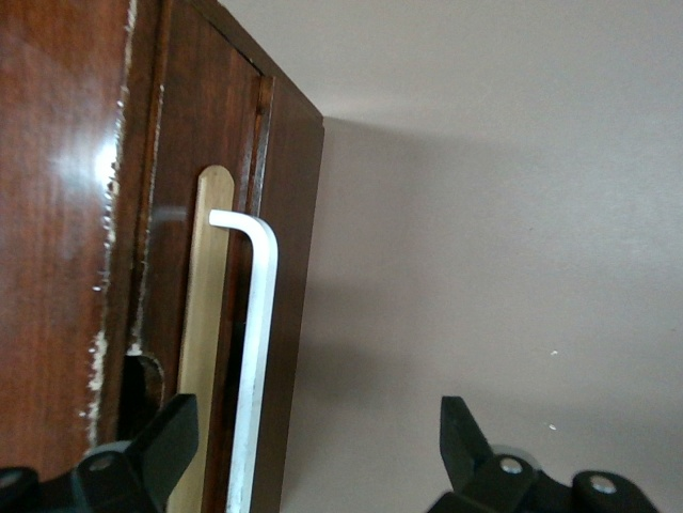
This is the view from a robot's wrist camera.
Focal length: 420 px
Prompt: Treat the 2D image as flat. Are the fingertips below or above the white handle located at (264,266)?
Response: below

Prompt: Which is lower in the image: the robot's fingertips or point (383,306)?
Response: the robot's fingertips

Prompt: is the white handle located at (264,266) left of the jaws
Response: yep

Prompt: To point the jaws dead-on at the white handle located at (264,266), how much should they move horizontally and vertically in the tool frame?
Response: 2.6 centimetres left, 5.8 centimetres up

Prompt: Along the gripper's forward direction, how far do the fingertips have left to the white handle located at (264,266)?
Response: 2.7 centimetres

